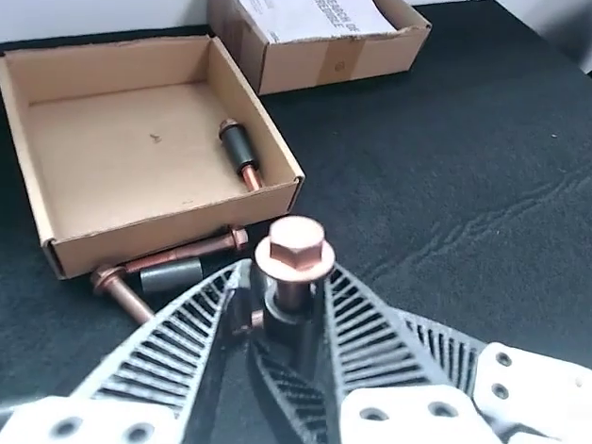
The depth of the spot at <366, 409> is seventy-four millimetres.
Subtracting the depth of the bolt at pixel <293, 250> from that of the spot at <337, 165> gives two hundred fifty-two millimetres.
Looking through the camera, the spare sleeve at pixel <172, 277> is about two hundred sixty-six millimetres away.
